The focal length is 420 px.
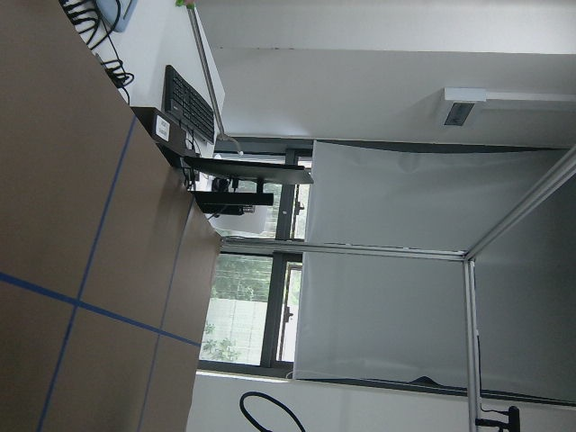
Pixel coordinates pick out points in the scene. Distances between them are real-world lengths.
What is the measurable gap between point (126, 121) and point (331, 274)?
220.3 cm

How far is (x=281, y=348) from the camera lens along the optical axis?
9.545ft

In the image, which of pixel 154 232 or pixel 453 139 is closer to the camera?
pixel 154 232

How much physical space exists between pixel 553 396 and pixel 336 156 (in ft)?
6.952

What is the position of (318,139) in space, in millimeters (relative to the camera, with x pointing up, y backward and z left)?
(617, -3274, -236)

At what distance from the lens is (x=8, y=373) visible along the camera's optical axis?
1.877 ft

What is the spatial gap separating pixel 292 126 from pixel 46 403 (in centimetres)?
269.8

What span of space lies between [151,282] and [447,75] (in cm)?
217.9

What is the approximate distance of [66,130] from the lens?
65.9cm

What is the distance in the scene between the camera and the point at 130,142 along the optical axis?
861mm

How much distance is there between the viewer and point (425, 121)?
115.37 inches

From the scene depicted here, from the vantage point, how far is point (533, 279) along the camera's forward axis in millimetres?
2774

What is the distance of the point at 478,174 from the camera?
3098mm

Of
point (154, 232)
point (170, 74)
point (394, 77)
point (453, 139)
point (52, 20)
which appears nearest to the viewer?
point (52, 20)

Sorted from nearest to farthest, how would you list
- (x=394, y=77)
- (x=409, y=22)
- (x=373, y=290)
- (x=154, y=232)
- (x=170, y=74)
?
(x=154, y=232), (x=170, y=74), (x=409, y=22), (x=394, y=77), (x=373, y=290)

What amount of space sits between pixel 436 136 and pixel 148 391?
2712 millimetres

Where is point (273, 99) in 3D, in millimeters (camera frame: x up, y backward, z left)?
(805, -2841, 101)

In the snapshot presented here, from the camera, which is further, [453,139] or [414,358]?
[453,139]

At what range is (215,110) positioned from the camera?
1742 millimetres

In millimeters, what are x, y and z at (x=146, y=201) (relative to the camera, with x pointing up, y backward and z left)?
(38, -955, 324)

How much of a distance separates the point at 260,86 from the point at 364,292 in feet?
5.015

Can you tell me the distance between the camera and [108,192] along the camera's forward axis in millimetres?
794

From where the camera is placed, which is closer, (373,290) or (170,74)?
(170,74)
